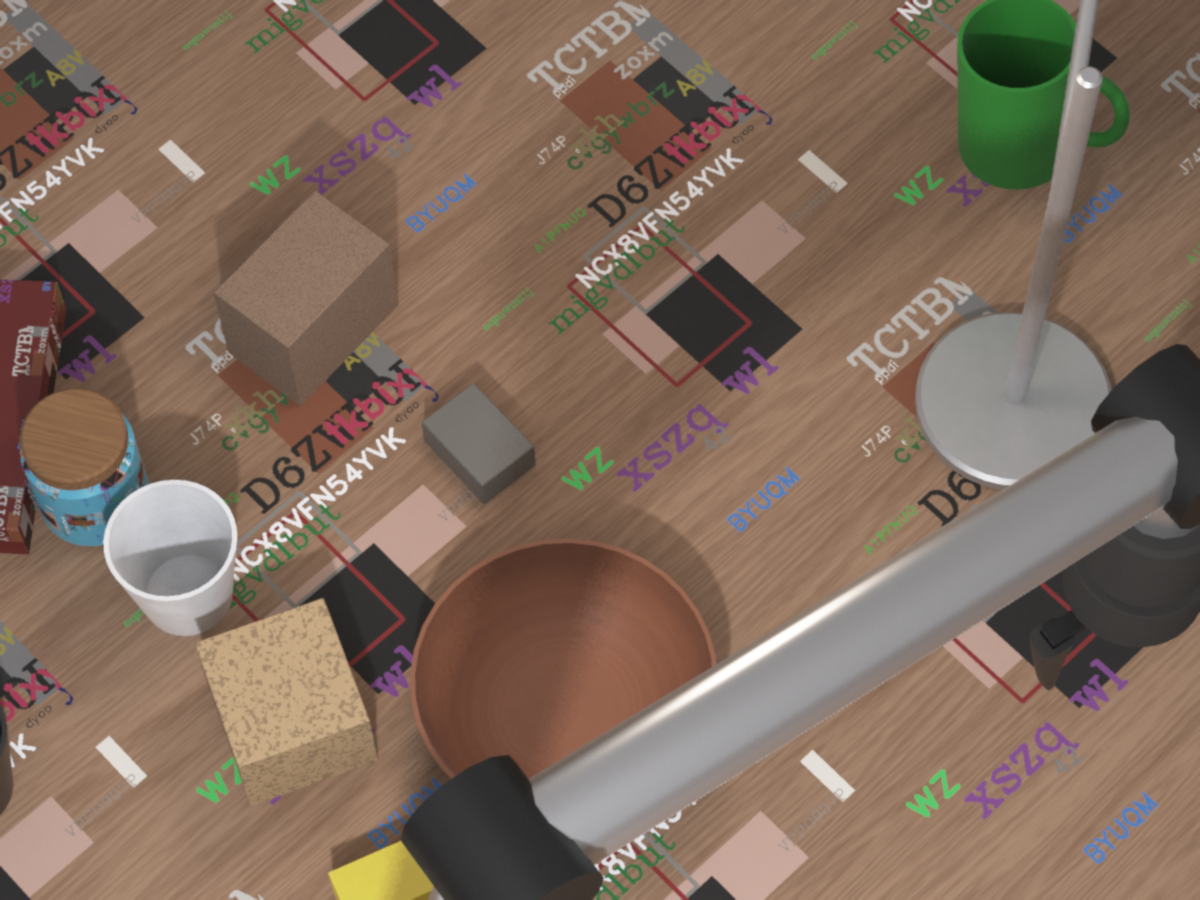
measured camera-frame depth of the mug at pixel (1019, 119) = 1.97 m
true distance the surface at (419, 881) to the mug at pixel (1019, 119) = 0.61 m
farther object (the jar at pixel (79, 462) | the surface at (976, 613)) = The jar at pixel (79, 462)
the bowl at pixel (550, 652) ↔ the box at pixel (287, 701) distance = 0.18 m
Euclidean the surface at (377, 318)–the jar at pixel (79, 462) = 0.25 m
